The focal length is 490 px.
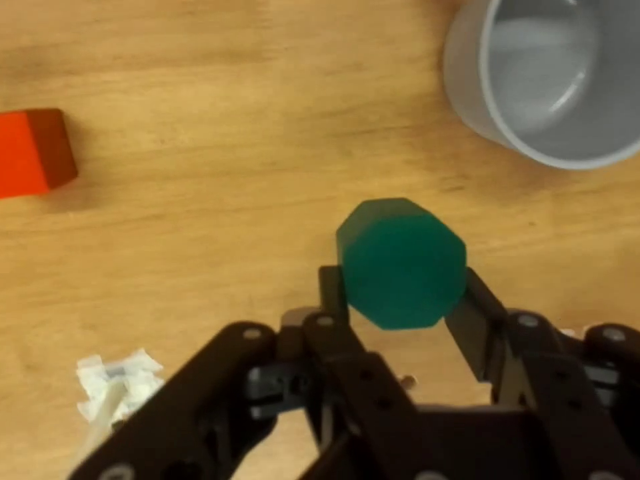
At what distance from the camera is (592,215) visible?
0.258 m

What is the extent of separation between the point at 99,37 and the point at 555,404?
214 mm

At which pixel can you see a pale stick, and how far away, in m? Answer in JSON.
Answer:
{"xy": [110, 403], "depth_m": 0.241}

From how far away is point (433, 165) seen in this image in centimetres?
24.1

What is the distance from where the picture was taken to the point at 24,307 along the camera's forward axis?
0.237 meters

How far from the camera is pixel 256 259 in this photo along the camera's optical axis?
0.801 feet

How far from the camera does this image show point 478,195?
24.8 cm

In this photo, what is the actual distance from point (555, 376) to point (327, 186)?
0.510 feet

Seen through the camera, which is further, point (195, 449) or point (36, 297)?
point (36, 297)

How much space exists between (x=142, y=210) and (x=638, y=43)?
225 millimetres

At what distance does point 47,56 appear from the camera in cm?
20.6

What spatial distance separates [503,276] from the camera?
10.35 inches

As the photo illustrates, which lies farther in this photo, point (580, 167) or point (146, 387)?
point (146, 387)

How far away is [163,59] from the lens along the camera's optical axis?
21.2 cm

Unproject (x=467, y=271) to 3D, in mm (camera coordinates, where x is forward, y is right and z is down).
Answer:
(159, 48, 10)

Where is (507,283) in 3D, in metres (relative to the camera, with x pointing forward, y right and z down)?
(0.265, 0.100, 0.023)

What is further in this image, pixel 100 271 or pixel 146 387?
pixel 146 387

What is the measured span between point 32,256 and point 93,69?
0.093 m
